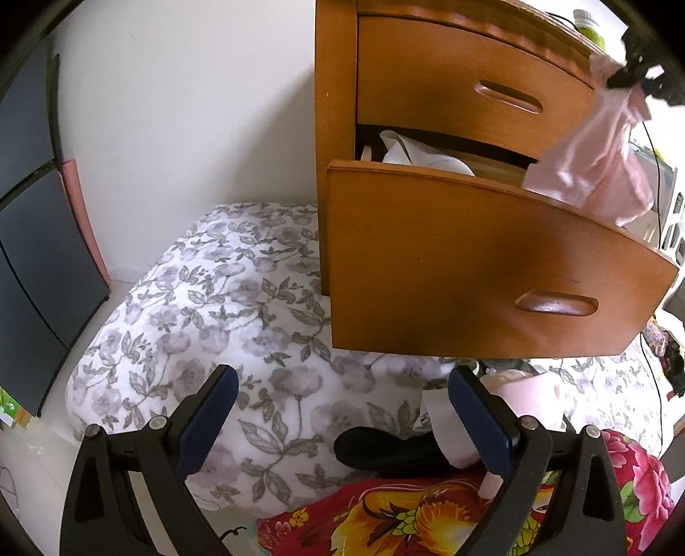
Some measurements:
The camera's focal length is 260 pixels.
- depth at the surface at x=442, y=300: 16.8 centimeters
- depth at the grey floral bedding at pixel x=223, y=299: 42.7 centimeters
- depth at the surface at x=543, y=150: 22.9 centimeters
- depth at the surface at x=448, y=496: 12.0 centimeters
